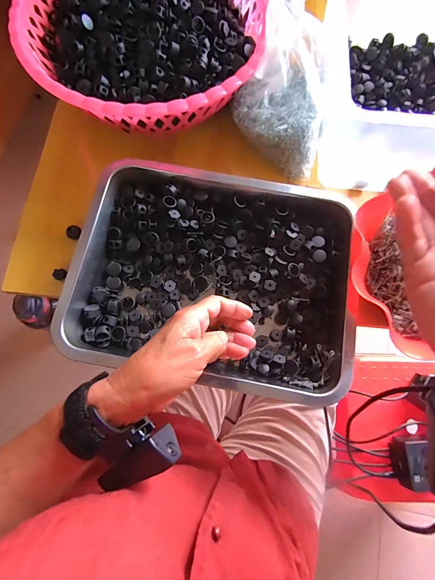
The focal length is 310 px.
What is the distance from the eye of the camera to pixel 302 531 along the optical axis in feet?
1.42

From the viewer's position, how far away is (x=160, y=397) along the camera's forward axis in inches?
9.34

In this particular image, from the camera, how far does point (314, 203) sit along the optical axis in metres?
0.38

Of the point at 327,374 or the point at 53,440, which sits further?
the point at 327,374

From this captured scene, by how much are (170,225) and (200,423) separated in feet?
1.01

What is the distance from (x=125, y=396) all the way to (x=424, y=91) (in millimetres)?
555

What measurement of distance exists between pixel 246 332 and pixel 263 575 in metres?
0.22

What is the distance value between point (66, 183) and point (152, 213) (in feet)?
0.48

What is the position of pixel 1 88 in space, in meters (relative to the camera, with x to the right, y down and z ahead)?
(-0.653, -0.607, 0.928)

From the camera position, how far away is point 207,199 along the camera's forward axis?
377mm

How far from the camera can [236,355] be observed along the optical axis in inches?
11.78

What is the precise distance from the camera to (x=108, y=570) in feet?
0.57

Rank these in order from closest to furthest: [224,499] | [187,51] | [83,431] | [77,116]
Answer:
1. [83,431]
2. [224,499]
3. [187,51]
4. [77,116]

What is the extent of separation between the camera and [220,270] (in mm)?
373

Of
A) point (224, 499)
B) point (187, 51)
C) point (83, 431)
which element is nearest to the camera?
point (83, 431)

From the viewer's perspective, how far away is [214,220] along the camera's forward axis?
369 mm

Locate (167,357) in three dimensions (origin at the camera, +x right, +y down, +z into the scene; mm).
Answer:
(-39, 53, 238)

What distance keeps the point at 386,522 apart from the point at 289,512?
524 mm

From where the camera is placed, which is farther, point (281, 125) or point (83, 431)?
point (281, 125)

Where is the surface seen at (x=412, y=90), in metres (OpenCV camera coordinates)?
(0.275, -0.282, 0.435)

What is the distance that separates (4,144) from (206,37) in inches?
35.08

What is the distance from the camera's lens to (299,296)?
1.185 feet
